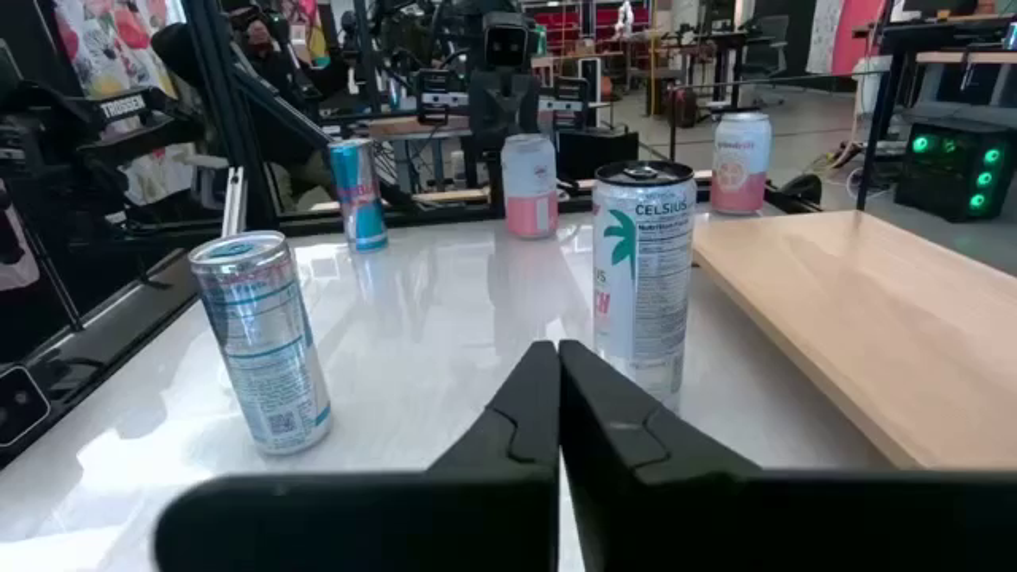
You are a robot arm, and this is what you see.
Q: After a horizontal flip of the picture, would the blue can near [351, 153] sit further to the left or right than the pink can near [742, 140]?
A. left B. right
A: B. right
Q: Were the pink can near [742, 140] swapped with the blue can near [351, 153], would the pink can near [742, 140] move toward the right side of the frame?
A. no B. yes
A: A. no
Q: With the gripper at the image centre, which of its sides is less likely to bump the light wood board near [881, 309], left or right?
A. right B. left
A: B. left
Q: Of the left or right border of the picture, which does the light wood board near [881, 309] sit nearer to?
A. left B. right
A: B. right
